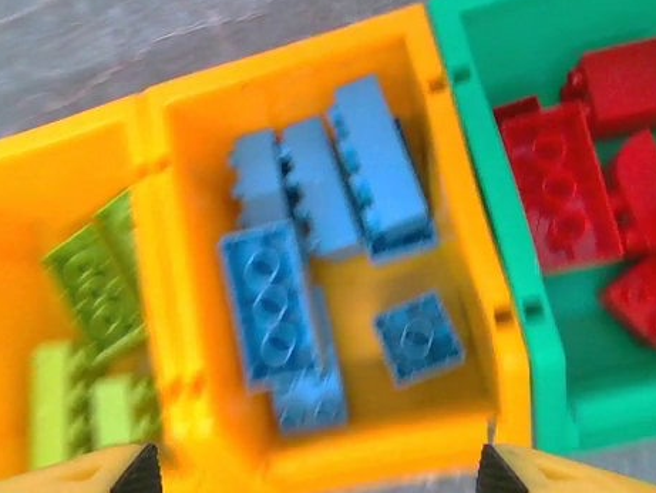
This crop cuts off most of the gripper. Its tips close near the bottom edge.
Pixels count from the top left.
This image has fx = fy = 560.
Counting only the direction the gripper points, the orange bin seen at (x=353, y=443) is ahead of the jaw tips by 101 millimeters.
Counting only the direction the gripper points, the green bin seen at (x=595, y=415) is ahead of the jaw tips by 92 millimeters.
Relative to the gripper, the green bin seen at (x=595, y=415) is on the right.
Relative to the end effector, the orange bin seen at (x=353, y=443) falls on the right.
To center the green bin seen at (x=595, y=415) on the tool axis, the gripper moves 104 millimeters to the right and 70 millimeters down.
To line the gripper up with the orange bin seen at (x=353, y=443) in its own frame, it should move 15 millimeters to the right and 92 millimeters down.
